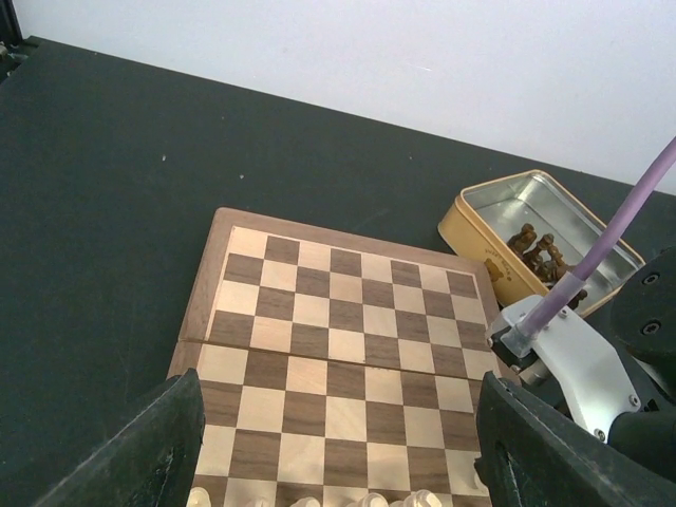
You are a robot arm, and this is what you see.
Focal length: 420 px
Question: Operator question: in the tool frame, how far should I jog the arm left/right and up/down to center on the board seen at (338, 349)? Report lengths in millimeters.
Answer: Left by 4 millimeters, down by 140 millimeters.

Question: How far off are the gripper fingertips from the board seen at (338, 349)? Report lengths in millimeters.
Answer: 241 millimeters.

